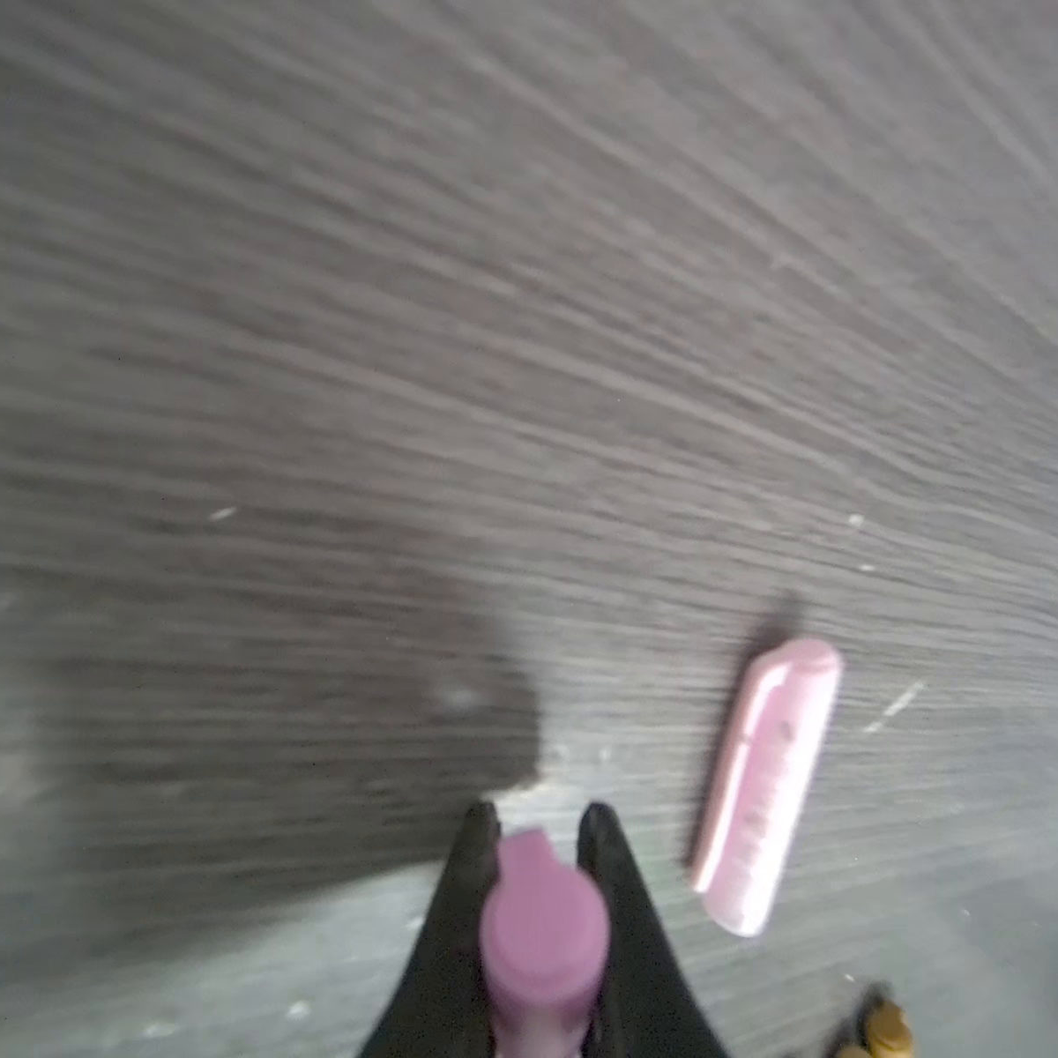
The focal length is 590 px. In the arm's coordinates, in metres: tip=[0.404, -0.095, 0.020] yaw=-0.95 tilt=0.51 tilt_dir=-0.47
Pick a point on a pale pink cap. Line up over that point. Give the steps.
Pale pink cap: at (765, 787)
Where the gripper would land: (507, 811)
Offset right in the picture: about 0.051 m
Offset up in the picture: about -0.007 m (measured parallel to the ground, though from here the point appears above the landing spot)
Picture right, in the arm's axes = (cos(yaw), sin(yaw)) = (cos(-0.95), sin(-0.95)) = (0.582, -0.813)
Picture up, in the arm's axes = (-sin(yaw), cos(yaw)) = (0.813, 0.582)
Move = offset right * picture right + offset up * picture up = 0.051 * (0.582, -0.813) + (-0.007) * (0.813, 0.582) = (0.024, -0.046) m
Target = tip + move = (0.404, -0.095) + (0.024, -0.046) = (0.428, -0.141) m
Distance to move = sqrt(0.024^2 + (-0.046)^2) = 0.052 m
Lined up to begin with (within 0.02 m)? 0.052 >= 0.02, so no
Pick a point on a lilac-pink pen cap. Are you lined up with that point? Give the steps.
Lilac-pink pen cap: at (542, 915)
Where the gripper would land: (507, 811)
Offset right in the picture: about -0.012 m (measured parallel to the ground, though from here the point appears right of the landing spot)
Offset up in the picture: about 0.019 m (measured parallel to the ground, though from here the point appears below the landing spot)
Picture right, in the arm's axes = (cos(yaw), sin(yaw)) = (cos(-0.95), sin(-0.95)) = (0.582, -0.813)
Picture up, in the arm's axes = (-sin(yaw), cos(yaw)) = (0.813, 0.582)
Move = offset right * picture right + offset up * picture up = -0.012 * (0.582, -0.813) + 0.019 * (0.813, 0.582) = (0.008, 0.021) m
Target = tip + move = (0.404, -0.095) + (0.008, 0.021) = (0.412, -0.074) m
Distance to move = sqrt(0.008^2 + 0.021^2) = 0.022 m
Lined up (within 0.02 m)? 0.022 >= 0.02, so no
